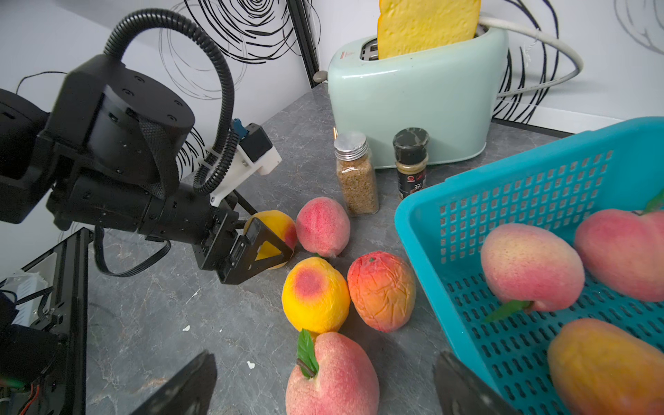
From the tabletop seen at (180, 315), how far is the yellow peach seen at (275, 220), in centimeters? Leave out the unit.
19.3
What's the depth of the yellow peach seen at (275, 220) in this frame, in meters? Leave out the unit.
0.322
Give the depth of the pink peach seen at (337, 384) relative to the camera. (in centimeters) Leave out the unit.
17.7
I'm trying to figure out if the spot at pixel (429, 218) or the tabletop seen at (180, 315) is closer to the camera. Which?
spot at pixel (429, 218)
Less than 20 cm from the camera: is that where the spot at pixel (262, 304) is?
No.
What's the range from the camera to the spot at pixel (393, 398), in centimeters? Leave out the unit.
21.9
